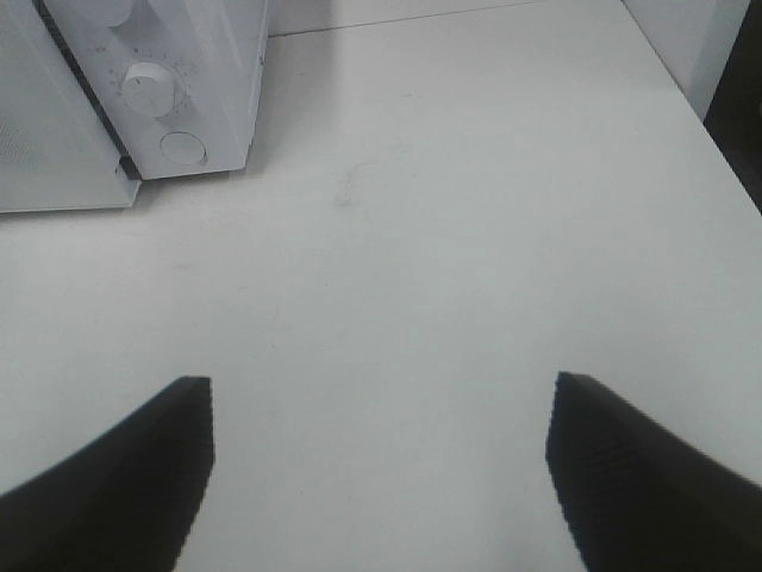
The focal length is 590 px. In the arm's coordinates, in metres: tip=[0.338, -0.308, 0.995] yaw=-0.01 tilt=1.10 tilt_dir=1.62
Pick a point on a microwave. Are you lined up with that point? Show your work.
Microwave: pixel (179, 82)
Going straight down, the gripper lands: below the image
Gap right in the image ≈ -0.159 m
Gap up in the image ≈ 0.342 m
Image right, in the arm's axes = (cos(yaw), sin(yaw)) = (cos(-0.01), sin(-0.01)) = (1.000, -0.010)
Image up, in the arm's axes = (-sin(yaw), cos(yaw)) = (0.010, 1.000)
Move = gap right * image right + gap up * image up = -0.159 * (1.000, -0.010) + 0.342 * (0.010, 1.000) = (-0.156, 0.344) m
New position = tip + move = (0.338, -0.308) + (-0.156, 0.344) = (0.182, 0.036) m
Length of the move = sqrt((-0.156)^2 + 0.344^2) = 0.378 m
Lined up (within 0.02 m)? 0.378 >= 0.02, so no
